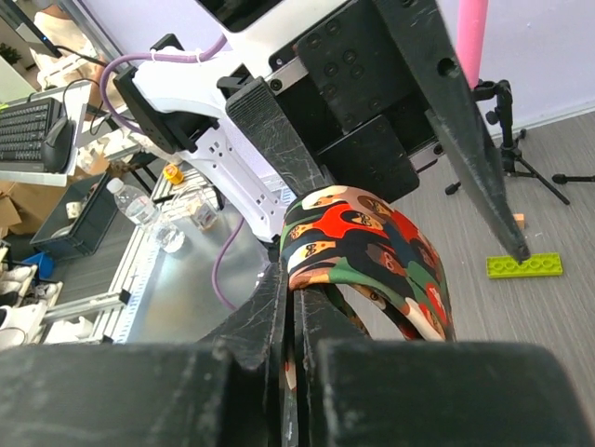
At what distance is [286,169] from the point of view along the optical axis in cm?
18.7

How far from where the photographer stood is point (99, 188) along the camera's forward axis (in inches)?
113.04

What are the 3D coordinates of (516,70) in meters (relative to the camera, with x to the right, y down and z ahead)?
(0.416, -0.290, 0.756)

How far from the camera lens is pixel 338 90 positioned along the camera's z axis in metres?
0.184

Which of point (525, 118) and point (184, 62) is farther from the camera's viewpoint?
point (525, 118)

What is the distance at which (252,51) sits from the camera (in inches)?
7.23

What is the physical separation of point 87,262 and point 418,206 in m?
2.593

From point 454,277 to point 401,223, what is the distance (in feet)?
1.714

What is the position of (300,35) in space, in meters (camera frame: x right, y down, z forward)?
(0.001, -0.082, 0.176)

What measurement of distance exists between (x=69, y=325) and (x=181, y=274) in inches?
12.78

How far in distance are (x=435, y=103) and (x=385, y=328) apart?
512 mm

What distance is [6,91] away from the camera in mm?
2736

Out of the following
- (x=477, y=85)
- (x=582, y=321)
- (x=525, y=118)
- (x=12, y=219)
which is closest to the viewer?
(x=582, y=321)

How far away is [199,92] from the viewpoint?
1.319ft

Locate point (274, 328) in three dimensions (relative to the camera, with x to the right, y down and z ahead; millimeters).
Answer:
(-5, 22, 86)

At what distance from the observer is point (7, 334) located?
0.994m

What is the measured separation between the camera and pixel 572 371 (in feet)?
1.597

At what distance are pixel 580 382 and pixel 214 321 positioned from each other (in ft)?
1.951

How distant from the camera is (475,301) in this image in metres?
0.594

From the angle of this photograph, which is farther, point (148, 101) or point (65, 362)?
point (148, 101)

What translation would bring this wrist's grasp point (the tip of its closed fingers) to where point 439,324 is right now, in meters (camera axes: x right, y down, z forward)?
(0.049, 0.016, -0.016)

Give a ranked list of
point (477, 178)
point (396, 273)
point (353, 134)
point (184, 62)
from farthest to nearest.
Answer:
point (184, 62), point (353, 134), point (477, 178), point (396, 273)

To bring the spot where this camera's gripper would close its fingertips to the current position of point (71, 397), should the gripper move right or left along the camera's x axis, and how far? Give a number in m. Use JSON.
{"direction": "left", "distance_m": 0.016}

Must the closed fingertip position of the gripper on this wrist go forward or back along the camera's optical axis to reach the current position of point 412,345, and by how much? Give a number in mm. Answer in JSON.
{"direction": "back", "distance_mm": 115}

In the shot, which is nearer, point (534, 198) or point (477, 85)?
point (477, 85)

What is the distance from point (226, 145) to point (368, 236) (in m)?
0.457

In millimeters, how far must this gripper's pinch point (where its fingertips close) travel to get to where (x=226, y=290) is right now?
708
